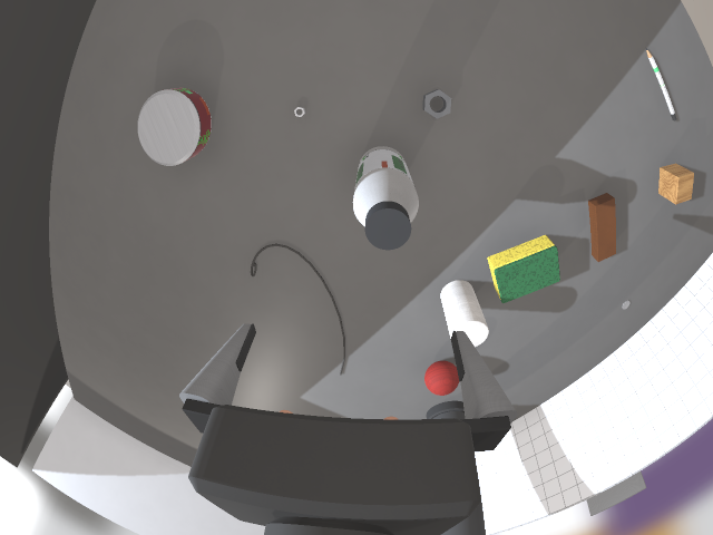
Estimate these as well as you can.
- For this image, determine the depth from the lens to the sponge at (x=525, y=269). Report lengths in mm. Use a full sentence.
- The range from the camera to the sponge at (x=525, y=269) is 340 mm.
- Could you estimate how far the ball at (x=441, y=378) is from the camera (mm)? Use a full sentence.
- The ball at (x=441, y=378) appears at a camera distance of 439 mm.
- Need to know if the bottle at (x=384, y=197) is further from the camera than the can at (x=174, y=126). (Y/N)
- N.
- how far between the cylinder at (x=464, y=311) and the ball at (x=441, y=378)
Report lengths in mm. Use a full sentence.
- From the cylinder at (x=464, y=311) to the ball at (x=441, y=378) it is 148 mm.
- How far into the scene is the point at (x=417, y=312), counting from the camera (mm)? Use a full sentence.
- The point at (x=417, y=312) is at a depth of 427 mm.
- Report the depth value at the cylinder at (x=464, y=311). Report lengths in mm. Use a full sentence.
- The cylinder at (x=464, y=311) sits 345 mm from the camera.
